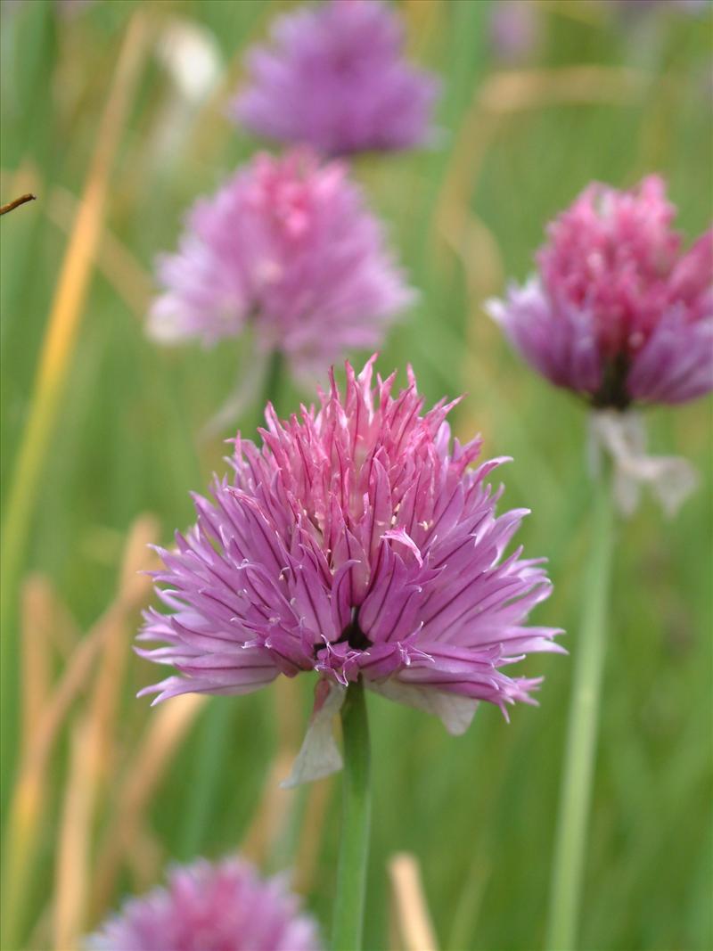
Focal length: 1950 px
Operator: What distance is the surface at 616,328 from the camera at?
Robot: It's 198 mm away.
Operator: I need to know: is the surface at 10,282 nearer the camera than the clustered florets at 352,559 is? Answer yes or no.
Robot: no
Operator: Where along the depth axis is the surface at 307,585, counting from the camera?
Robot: Its depth is about 156 mm.
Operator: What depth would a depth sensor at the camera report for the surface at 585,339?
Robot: It's 195 mm away.
